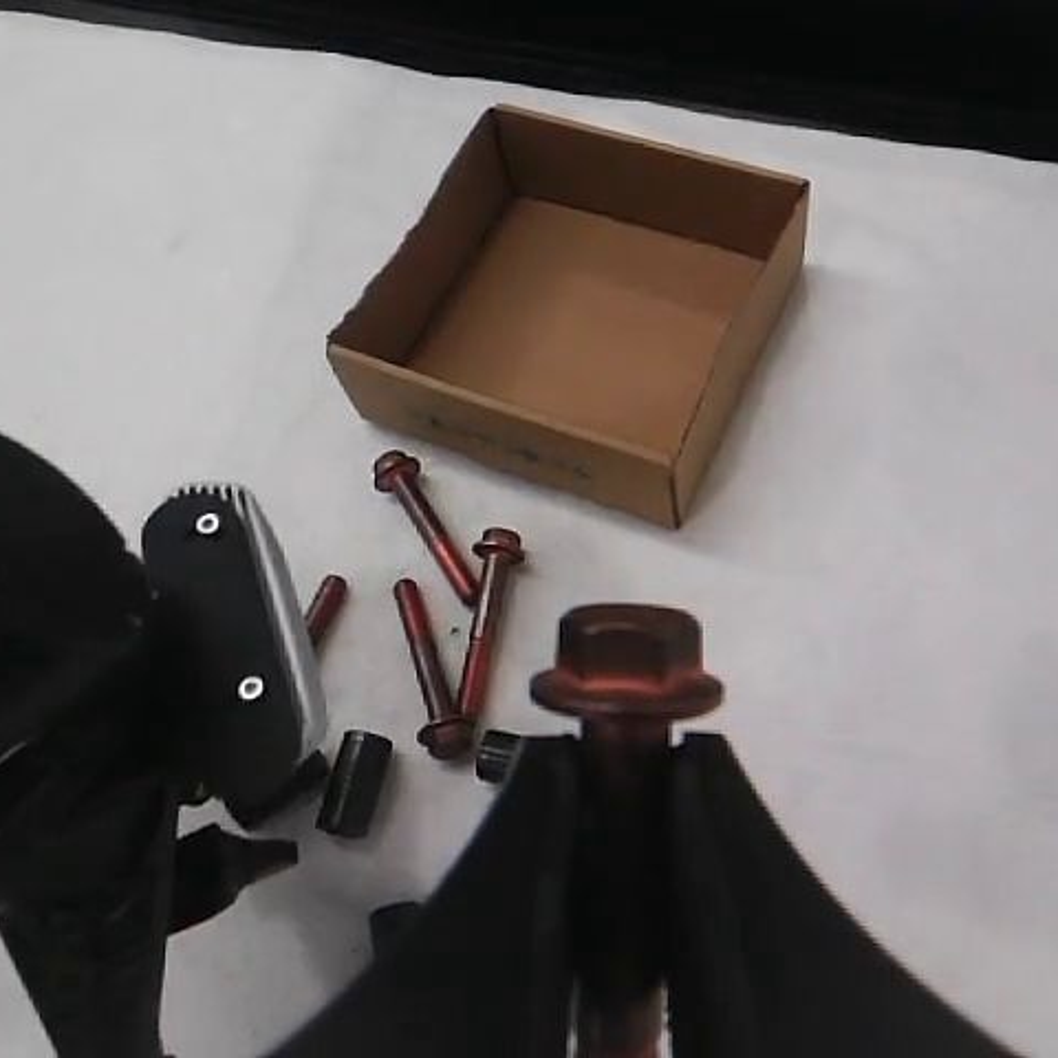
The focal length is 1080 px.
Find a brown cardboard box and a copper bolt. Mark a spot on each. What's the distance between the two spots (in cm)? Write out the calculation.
Brown cardboard box: pixel (501, 441), depth ≈ 41.7 cm
Copper bolt: pixel (624, 664), depth ≈ 10.6 cm
Difference across the image ≈ 5.7 cm
Depth difference = 41.7 − 10.6 = 31.1 cm
Distance = √(difference across the image² + depth difference²) = √(5.7² + 31.1²) = 31.6 cm
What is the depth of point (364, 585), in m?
0.425
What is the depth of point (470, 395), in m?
0.398
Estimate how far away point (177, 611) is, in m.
0.254
